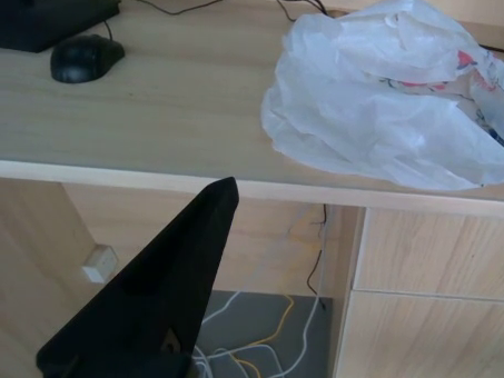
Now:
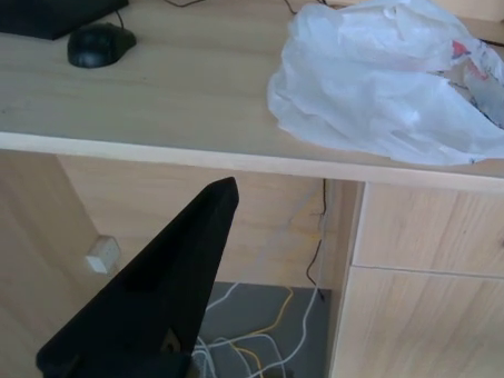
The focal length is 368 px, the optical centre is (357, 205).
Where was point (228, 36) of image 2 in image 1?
[222, 46]
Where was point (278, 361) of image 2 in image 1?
[279, 373]
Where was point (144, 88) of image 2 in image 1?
[130, 105]
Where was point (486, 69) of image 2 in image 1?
[494, 80]
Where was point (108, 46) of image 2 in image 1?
[93, 59]
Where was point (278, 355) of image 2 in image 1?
[279, 366]
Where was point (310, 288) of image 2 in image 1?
[311, 297]
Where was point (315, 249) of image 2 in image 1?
[316, 258]
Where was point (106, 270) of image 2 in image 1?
[102, 280]
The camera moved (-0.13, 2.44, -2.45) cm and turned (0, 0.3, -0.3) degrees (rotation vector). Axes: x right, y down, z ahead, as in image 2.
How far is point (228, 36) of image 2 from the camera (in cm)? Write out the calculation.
Same point in image 1: (222, 46)
Lens distortion: small
Without the rotation = (222, 46) rotated by (0, -0.3, 0.3) degrees = (221, 45)
Disparity in y = 45 - 36 = 9 px, too small to triangulate
Estimated depth ≈ 53.6 cm
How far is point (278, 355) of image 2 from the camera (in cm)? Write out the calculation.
Same point in image 1: (279, 366)
Lens distortion: small
Without the rotation = (279, 366) rotated by (0, -0.3, 0.3) degrees = (276, 366)
Disparity in y = 366 - 355 = 11 px
Pixels from centre = 366 - 205 = 161 px
Depth = (focal length * move down - pixels from centre * move ahead) / disparity = (368 * 2.44 - 161 * (-2.45)) / 11 = (897.92 - (-394.45)) / 11 = 1292.37 / 11 = 117.5 cm
